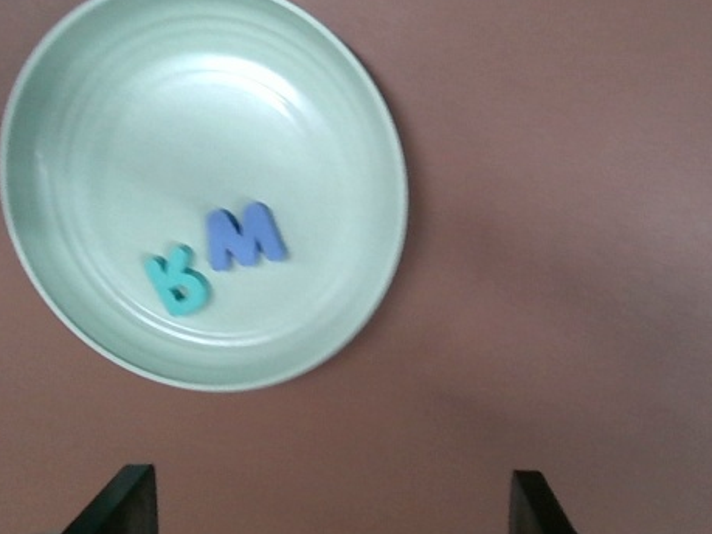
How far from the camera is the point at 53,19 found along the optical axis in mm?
301

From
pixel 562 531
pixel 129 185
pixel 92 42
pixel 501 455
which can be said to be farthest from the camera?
pixel 501 455

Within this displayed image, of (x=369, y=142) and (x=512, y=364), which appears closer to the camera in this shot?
(x=369, y=142)

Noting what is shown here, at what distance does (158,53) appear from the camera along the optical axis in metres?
0.293

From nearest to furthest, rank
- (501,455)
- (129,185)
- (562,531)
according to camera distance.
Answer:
(562,531), (129,185), (501,455)

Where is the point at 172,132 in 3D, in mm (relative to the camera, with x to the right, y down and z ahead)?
(-92, -67, 305)

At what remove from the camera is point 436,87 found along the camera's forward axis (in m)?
0.292

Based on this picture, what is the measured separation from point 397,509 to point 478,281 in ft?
0.480

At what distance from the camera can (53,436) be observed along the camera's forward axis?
1.184 feet

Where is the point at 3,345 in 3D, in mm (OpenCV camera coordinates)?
(-202, 45, 349)

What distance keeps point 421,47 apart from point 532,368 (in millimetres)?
176

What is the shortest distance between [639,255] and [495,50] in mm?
126

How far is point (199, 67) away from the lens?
29.5 cm

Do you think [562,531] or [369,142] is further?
[369,142]

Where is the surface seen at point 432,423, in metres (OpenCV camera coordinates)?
(0.043, 0.088, 0.336)

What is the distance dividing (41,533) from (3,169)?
23.1 centimetres

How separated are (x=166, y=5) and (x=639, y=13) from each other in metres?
0.219

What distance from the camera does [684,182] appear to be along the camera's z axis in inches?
11.49

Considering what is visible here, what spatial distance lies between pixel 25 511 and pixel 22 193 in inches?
8.10

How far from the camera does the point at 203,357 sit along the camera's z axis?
32.2 centimetres

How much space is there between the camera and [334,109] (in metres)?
0.290

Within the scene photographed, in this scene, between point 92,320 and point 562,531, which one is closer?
point 562,531

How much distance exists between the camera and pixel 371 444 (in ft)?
1.125
